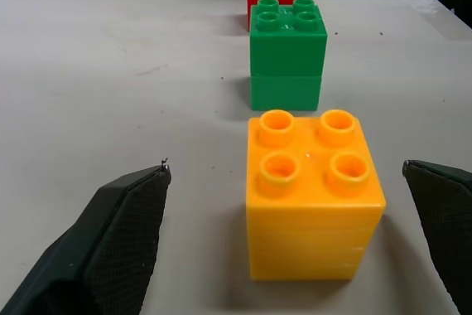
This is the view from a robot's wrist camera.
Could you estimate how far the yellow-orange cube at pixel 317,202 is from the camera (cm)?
It's about 7.2 cm away.
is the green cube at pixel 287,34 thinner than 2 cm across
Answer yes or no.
No.
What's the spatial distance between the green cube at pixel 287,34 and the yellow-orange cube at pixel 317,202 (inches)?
My estimate is 3.3 in.
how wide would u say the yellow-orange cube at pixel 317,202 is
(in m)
It measures about 0.031 m.
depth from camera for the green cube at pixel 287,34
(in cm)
Roughly 13.0 cm from the viewpoint.
